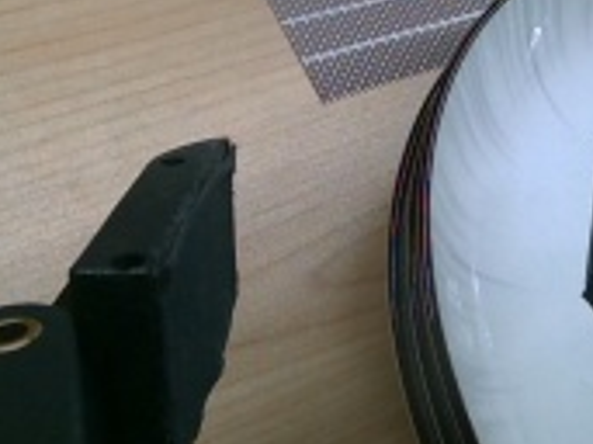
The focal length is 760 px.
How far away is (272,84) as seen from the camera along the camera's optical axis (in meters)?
0.18

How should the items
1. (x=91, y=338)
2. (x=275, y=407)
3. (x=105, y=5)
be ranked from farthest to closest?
(x=105, y=5)
(x=275, y=407)
(x=91, y=338)

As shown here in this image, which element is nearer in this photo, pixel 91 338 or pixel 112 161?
pixel 91 338

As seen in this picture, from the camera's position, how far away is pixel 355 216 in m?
0.17

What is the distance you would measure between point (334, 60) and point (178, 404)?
0.425 feet

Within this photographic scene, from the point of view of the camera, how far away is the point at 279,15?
19.4 cm

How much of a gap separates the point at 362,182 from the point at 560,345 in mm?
57

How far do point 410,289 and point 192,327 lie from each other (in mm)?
48

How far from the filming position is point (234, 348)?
157 mm

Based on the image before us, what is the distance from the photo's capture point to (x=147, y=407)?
0.08m

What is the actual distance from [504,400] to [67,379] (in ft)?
0.33

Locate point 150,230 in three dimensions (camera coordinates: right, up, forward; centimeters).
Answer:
(-1.5, -0.1, 7.9)

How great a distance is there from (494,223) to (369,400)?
1.75 inches

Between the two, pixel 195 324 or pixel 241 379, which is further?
pixel 241 379

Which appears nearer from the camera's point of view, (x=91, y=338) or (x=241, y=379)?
(x=91, y=338)

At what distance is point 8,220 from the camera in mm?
160

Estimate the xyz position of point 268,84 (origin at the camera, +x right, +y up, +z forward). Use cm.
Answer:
(-0.7, 3.4, 18.5)

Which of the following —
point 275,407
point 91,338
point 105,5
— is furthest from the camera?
point 105,5

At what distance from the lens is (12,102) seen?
17.1 centimetres

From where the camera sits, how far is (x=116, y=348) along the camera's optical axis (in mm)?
74

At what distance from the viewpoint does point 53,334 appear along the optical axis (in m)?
0.07

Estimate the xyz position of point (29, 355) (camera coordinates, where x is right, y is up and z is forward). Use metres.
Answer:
(-0.023, -0.011, 0.067)
